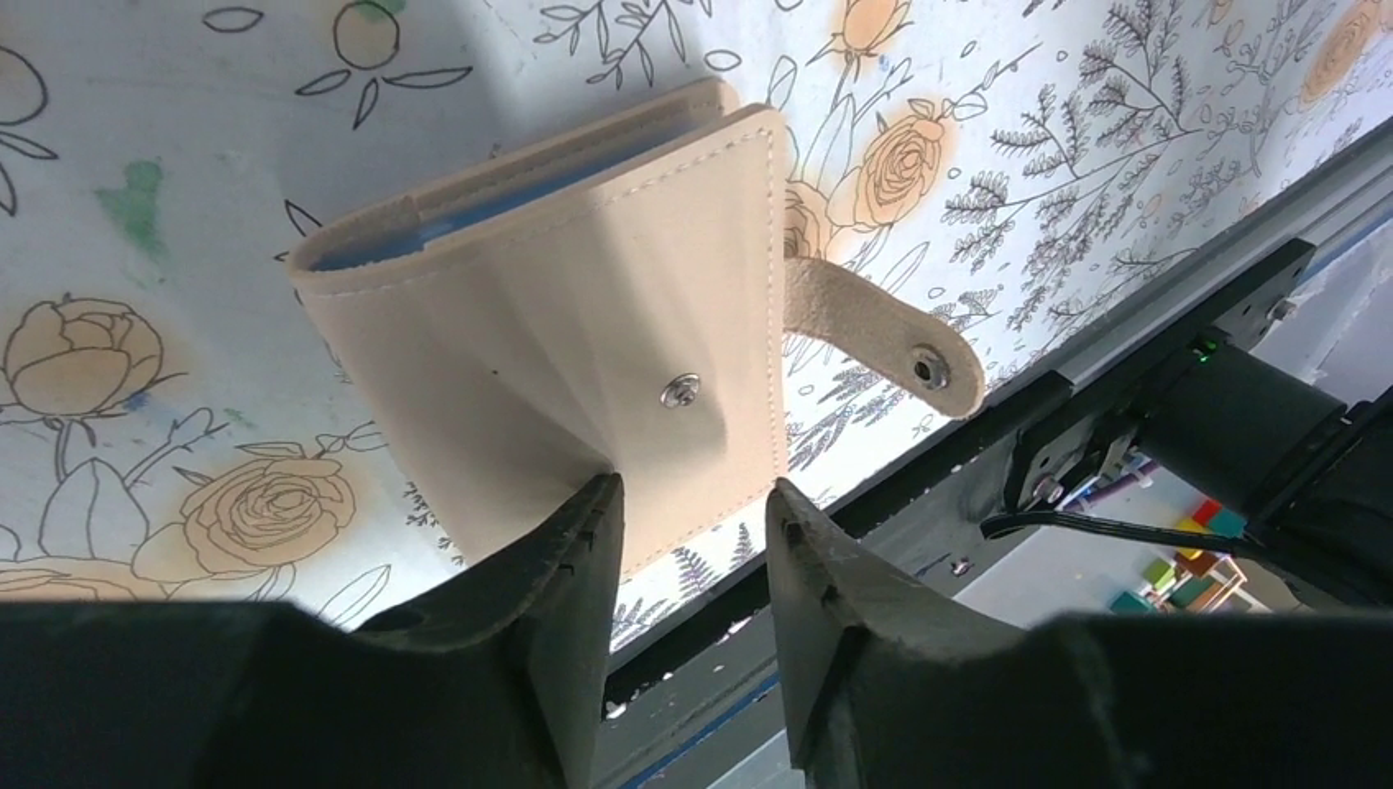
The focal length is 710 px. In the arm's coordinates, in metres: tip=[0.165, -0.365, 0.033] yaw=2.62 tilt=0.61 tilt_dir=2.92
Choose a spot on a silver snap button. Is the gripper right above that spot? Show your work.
Silver snap button: pixel (679, 393)
Spot straight below the gripper: (668, 467)
Offset right in the image ≈ 0.002 m
Offset up in the image ≈ 0.021 m
Image right, in the arm's axes = (cos(yaw), sin(yaw)) = (cos(2.62), sin(2.62)) = (-0.867, 0.498)
Image up, in the arm's axes = (-sin(yaw), cos(yaw)) = (-0.498, -0.867)
Move = offset right · image right + offset up · image up = 0.002 · (-0.867, 0.498) + 0.021 · (-0.498, -0.867) = (-0.012, -0.017) m
Goal = tip + move = (0.165, -0.365) + (-0.012, -0.017) = (0.153, -0.382) m
Distance to move = √((-0.012)² + (-0.017)²) = 0.021 m
Lined up (within 0.02 m)? 0.021 ≥ 0.02, so no
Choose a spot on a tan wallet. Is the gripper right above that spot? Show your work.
Tan wallet: pixel (554, 304)
Spot straight below the gripper: (668, 467)
Offset right in the image ≈ -0.020 m
Offset up in the image ≈ 0.049 m
Image right, in the arm's axes = (cos(yaw), sin(yaw)) = (cos(2.62), sin(2.62)) = (-0.867, 0.498)
Image up, in the arm's axes = (-sin(yaw), cos(yaw)) = (-0.498, -0.867)
Move = offset right · image right + offset up · image up = -0.020 · (-0.867, 0.498) + 0.049 · (-0.498, -0.867) = (-0.007, -0.052) m
Goal = tip + move = (0.165, -0.365) + (-0.007, -0.052) = (0.158, -0.417) m
Distance to move = √((-0.007)² + (-0.052)²) = 0.052 m
Lined up (within 0.02 m)? 0.052 ≥ 0.02, so no
